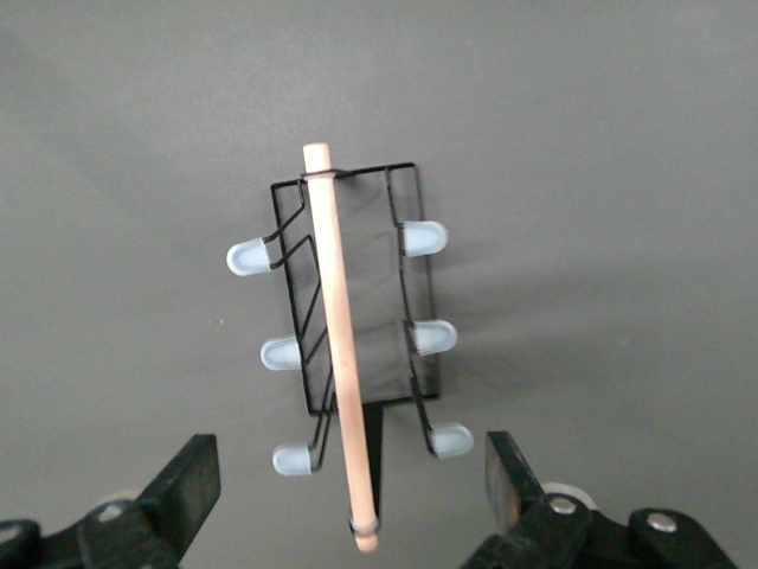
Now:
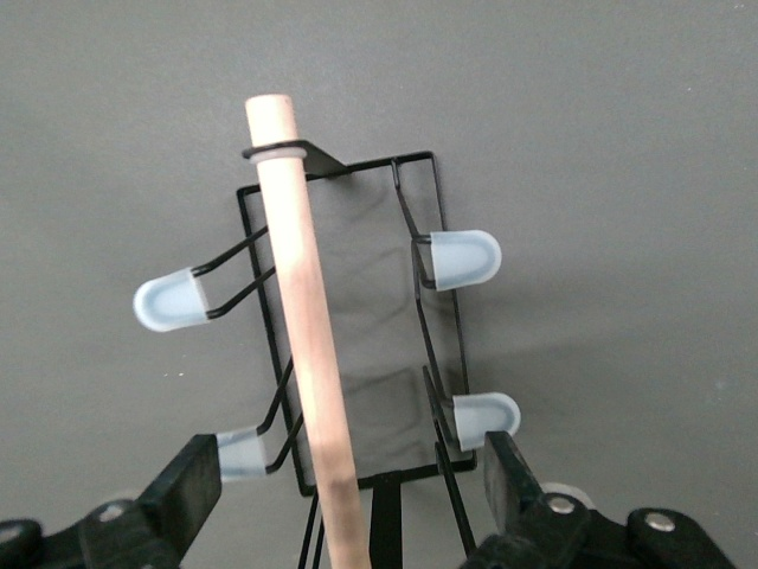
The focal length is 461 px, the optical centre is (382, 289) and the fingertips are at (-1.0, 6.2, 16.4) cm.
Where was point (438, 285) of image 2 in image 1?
[409, 254]
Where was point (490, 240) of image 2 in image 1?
[441, 228]
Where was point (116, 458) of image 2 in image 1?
[171, 386]
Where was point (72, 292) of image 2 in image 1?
[143, 256]
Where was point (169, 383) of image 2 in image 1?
[212, 329]
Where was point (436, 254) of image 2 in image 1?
[407, 235]
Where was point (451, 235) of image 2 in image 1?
[418, 223]
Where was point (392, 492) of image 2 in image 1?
[377, 413]
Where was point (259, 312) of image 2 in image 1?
[284, 277]
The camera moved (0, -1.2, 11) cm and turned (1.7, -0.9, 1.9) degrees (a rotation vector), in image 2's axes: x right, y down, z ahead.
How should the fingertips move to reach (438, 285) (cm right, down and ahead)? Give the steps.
In image 1: (409, 254)
Lens distortion: small, but the point shifts too little to triangulate reliably
Depth: about 16.4 cm
Right of the camera = (x - centre x) * depth / focal length = (438 - 382) * 16.4 / 461 = 2.0 cm
Down from the camera = (y - centre y) * depth / focal length = (285 - 289) * 16.4 / 461 = -0.1 cm
Offset = (right, down, depth) - fingertips = (2.0, -0.1, 16.4) - (-1.0, 6.2, 16.4) = (3.0, -6.3, 0.0) cm
Between the fingers? no
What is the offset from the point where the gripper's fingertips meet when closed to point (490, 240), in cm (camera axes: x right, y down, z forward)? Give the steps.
In image 1: (441, 228)
Lens distortion: small
Without the rotation = (441, 228) rotated by (-1.7, 0.9, -1.9) degrees = (446, 240)
Shift in x = 446 - 490 = -44 px
Pixels from centre = 446 - 382 = 64 px
Depth = (focal length * move right - pixels from centre * move ahead) / shift = (461 * 0 - 64 * 11) / (-44) = (0 - 704) / (-44) = -704 / (-44) = 16.0 cm
Right of the camera = (x - centre x) * depth / focal length = (490 - 382) * 16.0 / 461 = 3.7 cm
Down from the camera = (y - centre y) * depth / focal length = (240 - 289) * 16.0 / 461 = -1.7 cm
Offset = (right, down, depth) - fingertips = (3.7, -1.7, 16.0) - (-1.0, 6.2, 16.4) = (4.7, -7.9, -0.4) cm
Between the fingers? no
